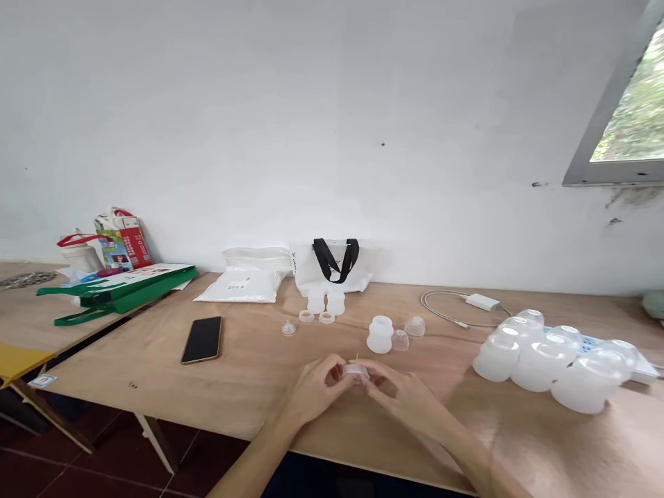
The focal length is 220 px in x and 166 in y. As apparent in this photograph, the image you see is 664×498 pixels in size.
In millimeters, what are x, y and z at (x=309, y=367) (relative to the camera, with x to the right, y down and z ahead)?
(-38, 260, 361)

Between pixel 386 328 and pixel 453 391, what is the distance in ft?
0.530

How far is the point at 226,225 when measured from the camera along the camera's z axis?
0.807 meters

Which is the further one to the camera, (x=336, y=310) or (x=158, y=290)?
(x=158, y=290)

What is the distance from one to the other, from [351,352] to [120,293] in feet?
2.299

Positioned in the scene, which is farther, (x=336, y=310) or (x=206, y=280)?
(x=206, y=280)

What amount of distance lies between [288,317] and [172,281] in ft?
1.674

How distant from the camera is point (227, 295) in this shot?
2.184 ft

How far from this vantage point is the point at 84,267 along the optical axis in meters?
0.768

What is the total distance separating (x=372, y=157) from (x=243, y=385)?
79.8cm

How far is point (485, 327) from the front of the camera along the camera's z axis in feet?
2.064

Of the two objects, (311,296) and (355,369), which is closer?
(355,369)

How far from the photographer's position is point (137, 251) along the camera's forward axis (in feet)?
2.629

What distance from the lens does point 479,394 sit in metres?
0.426

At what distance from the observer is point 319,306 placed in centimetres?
64.1

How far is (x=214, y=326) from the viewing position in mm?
547

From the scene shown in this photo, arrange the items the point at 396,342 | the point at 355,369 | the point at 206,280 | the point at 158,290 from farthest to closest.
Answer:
1. the point at 206,280
2. the point at 158,290
3. the point at 396,342
4. the point at 355,369

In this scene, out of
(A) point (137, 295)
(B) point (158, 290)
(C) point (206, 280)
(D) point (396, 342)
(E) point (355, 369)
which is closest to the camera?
(E) point (355, 369)

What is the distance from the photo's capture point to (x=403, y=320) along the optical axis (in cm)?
63.5

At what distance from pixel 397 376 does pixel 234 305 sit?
0.518 metres

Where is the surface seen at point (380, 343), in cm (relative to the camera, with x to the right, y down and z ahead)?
(10.2, 27.5, 50.3)

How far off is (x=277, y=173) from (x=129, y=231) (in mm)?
685

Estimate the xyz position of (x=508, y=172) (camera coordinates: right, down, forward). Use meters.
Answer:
(0.472, -0.274, 0.693)
